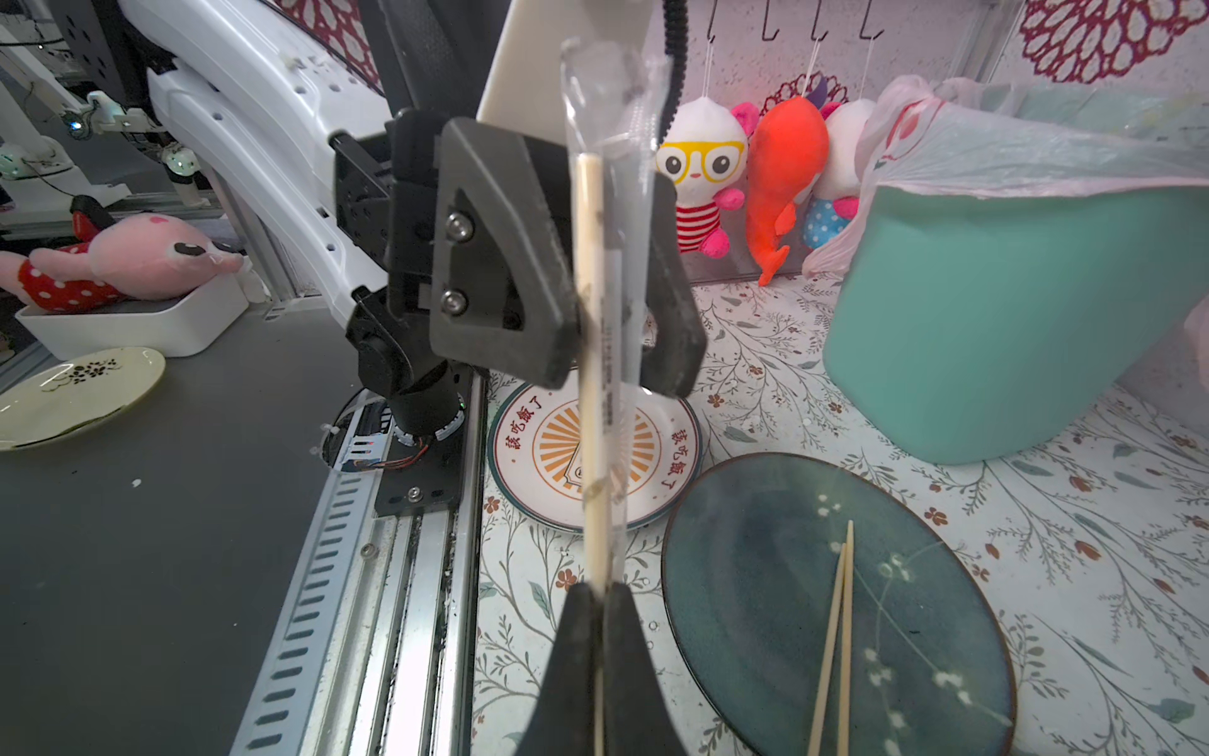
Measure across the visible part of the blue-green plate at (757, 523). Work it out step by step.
Real span ~ 21.3 cm
Edge pixels: (666, 604), (987, 604)
Span in the image = 987 - 666 = 321 px
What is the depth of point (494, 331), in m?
0.113
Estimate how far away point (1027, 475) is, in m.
0.389
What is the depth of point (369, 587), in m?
0.317
